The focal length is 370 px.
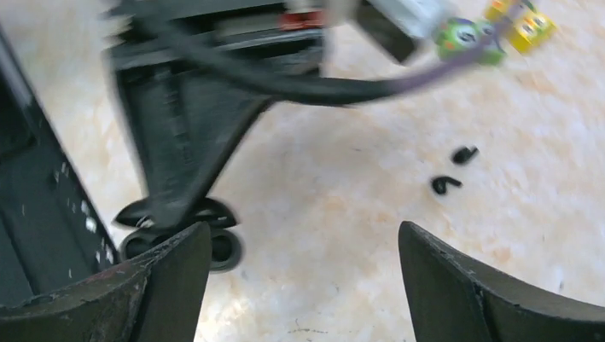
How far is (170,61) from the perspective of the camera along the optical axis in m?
0.165

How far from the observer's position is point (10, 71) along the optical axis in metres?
0.379

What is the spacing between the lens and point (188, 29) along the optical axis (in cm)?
16.5

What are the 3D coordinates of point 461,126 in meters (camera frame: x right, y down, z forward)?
(0.165, -0.046, 0.377)

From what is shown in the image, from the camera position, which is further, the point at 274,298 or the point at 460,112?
the point at 460,112

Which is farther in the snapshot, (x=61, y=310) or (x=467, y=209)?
(x=467, y=209)

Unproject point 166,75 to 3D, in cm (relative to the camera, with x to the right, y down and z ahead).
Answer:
(-6.2, -4.4, 17.1)

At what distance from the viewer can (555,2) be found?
45.2 centimetres

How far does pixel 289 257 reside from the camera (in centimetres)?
32.0

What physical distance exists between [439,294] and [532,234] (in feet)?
0.969

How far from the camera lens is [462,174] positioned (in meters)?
0.356

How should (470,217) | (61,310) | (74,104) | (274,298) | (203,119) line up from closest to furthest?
(61,310)
(203,119)
(274,298)
(470,217)
(74,104)

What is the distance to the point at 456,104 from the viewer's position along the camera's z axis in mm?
387

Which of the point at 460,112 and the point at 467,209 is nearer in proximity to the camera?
the point at 467,209

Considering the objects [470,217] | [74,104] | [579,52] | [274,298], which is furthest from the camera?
[579,52]

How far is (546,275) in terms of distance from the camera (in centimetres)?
32.1

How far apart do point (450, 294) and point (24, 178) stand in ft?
1.231

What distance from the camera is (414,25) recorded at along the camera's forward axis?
170 millimetres

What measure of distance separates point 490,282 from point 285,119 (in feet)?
0.997

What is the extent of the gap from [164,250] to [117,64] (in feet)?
0.319

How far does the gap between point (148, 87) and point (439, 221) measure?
0.887 ft

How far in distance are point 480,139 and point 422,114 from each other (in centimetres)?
6.4

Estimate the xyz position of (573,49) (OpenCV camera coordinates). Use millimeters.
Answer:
(322, -144, 424)
